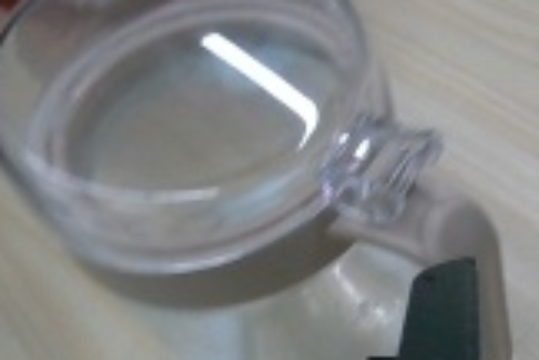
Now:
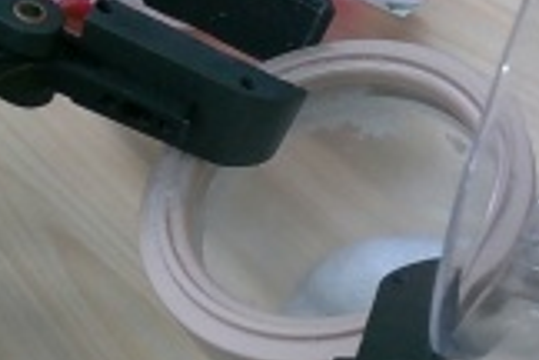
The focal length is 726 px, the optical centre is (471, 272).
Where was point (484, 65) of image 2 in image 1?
[399, 41]
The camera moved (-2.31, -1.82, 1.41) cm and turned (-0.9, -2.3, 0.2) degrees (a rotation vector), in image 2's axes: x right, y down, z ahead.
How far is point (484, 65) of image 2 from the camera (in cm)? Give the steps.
Match in image 1: (399, 41)
Lens distortion: small
With the camera's turn undone = (399, 41) rotated by (0.9, 2.3, -0.2) degrees = (427, 29)
Shift in x = 427 - 484 = -57 px
Pixels from centre = 427 - 471 = -44 px
Depth = (focal length · move right - pixels from centre · move ahead) / shift = (726 · (-2.31) - (-44) · 1.41) / (-57) = (-1677.06 - (-62.04)) / (-57) = -1615.02 / (-57) = 28.3 cm
